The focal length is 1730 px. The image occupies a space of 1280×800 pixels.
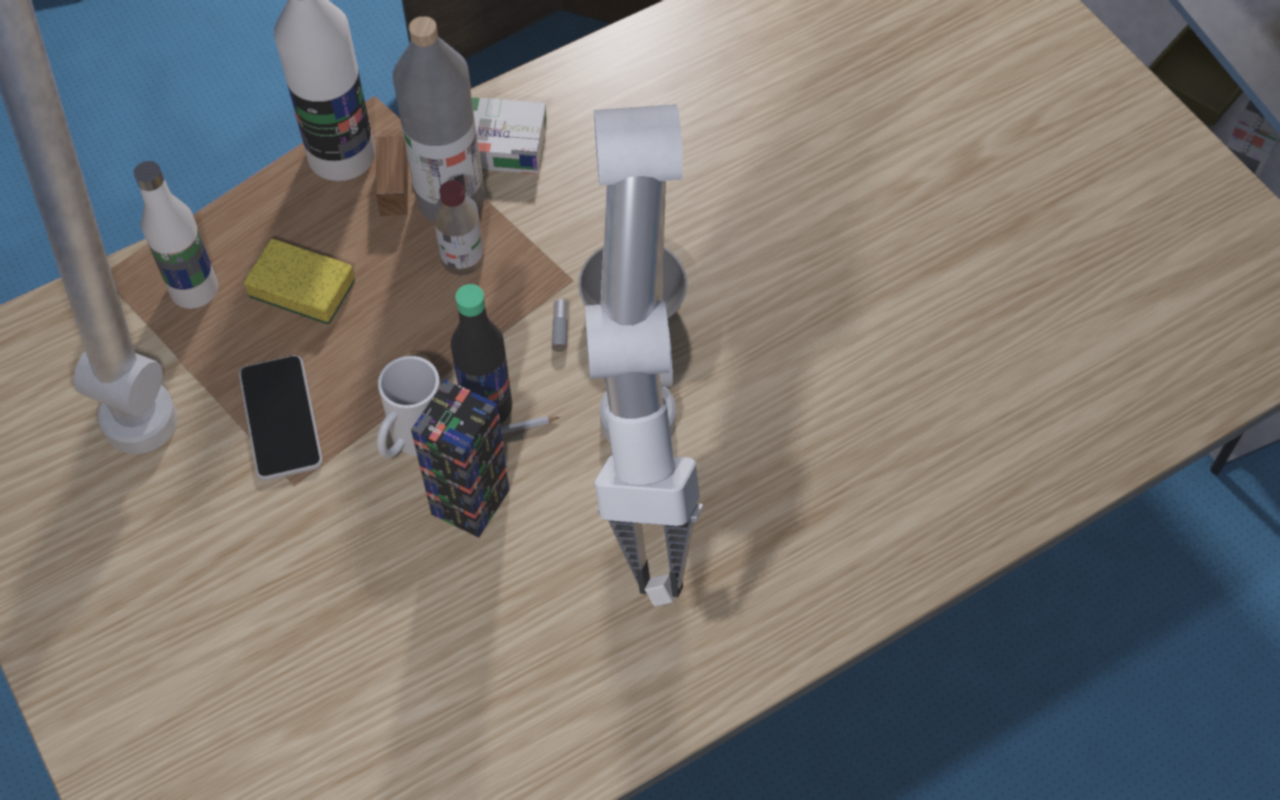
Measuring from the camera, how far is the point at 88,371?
6.303 ft

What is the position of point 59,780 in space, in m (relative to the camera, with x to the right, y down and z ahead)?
(-0.610, 0.400, 1.816)

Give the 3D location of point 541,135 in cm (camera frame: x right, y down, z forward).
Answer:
(-12.7, -34.0, 222.1)

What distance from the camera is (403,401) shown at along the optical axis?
202.2 cm

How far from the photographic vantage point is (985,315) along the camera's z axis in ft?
6.92

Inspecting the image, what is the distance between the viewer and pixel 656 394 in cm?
160.2

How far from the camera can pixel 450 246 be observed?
2091 millimetres

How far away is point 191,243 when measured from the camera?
2.03m

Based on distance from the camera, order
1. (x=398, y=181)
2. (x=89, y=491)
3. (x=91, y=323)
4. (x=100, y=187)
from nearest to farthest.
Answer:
(x=91, y=323)
(x=89, y=491)
(x=398, y=181)
(x=100, y=187)

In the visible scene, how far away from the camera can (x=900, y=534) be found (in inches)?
77.05

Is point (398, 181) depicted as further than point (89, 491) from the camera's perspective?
Yes

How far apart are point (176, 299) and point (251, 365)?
136 mm

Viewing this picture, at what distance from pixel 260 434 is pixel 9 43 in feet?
2.02

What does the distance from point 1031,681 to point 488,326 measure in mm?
1214

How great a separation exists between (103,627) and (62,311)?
434 millimetres

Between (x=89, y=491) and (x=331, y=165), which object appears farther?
(x=331, y=165)

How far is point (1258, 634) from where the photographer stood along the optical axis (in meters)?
2.71
